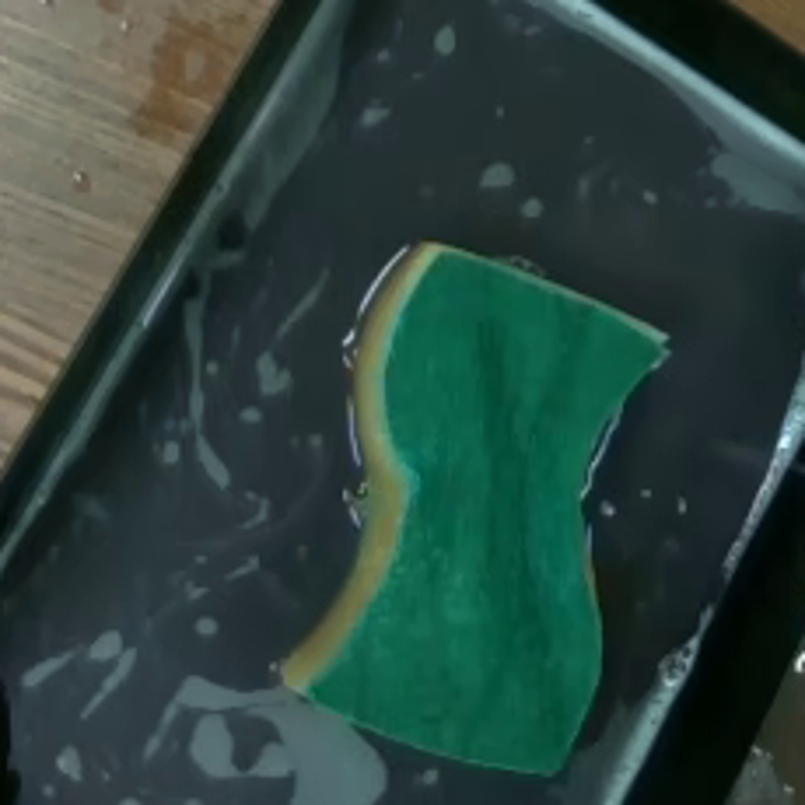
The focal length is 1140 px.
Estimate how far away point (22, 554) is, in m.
0.264
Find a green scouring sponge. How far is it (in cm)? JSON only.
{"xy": [446, 659], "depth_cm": 27.8}
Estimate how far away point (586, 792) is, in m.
0.305
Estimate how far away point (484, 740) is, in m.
0.279
